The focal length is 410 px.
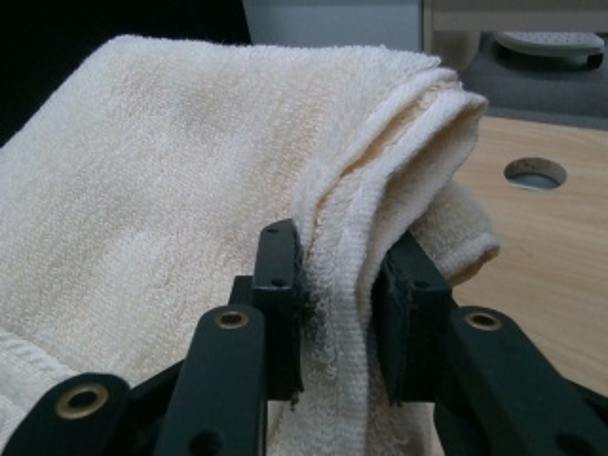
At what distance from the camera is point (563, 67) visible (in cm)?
161.2

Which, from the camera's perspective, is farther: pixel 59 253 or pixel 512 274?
pixel 512 274

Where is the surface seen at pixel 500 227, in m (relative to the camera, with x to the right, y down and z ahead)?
(0.157, -0.001, 0.333)

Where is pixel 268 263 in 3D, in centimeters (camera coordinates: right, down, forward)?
(-0.7, 0.7, 8.0)

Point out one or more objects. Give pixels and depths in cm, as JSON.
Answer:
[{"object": "folded layers", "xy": [179, 190], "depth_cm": 12.2}]

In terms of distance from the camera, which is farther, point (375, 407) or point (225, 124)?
point (225, 124)

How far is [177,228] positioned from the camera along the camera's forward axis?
0.117 meters

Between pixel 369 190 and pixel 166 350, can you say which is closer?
pixel 369 190

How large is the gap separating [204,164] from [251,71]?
0.030 meters

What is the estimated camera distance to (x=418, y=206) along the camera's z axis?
8.6cm

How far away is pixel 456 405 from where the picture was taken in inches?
2.67

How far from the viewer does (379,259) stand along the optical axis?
0.084m

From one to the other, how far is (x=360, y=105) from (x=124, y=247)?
0.263 ft

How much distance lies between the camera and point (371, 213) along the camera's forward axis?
3.14 inches

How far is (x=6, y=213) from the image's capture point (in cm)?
13.7

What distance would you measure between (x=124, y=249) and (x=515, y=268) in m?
0.275

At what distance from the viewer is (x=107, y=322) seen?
11.3 centimetres

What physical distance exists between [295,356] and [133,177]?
85 mm
